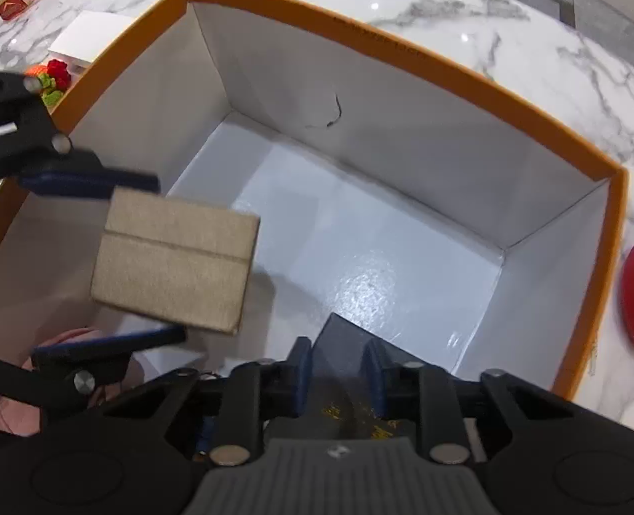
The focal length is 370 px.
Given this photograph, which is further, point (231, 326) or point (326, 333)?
point (326, 333)

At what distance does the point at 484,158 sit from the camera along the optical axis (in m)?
0.147

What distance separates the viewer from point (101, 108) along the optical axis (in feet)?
0.452

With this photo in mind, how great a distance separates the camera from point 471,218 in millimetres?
197

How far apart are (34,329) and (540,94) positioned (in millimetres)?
380

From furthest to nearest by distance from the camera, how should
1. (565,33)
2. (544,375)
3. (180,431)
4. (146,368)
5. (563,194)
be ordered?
1. (565,33)
2. (146,368)
3. (563,194)
4. (544,375)
5. (180,431)

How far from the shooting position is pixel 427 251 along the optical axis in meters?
0.207

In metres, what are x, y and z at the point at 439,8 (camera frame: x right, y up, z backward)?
(0.106, 0.228, -0.269)

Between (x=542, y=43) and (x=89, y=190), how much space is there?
370 millimetres

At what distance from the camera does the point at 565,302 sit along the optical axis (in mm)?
112

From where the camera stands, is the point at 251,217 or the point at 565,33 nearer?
the point at 251,217

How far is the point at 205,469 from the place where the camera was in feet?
0.172

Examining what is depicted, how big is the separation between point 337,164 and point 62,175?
159 millimetres

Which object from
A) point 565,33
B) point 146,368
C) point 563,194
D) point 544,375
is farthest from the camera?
point 565,33

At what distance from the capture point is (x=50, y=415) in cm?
7.8

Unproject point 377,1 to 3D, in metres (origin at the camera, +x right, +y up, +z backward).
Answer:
(0.049, 0.229, -0.272)

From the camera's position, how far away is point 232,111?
23.6cm

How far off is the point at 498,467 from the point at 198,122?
227mm

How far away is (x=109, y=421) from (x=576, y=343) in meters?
0.125

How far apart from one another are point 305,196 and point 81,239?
0.130m

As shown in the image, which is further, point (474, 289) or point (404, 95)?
point (474, 289)

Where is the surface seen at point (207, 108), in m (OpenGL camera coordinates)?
(-0.069, 0.093, -0.213)

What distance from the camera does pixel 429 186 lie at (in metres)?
0.193
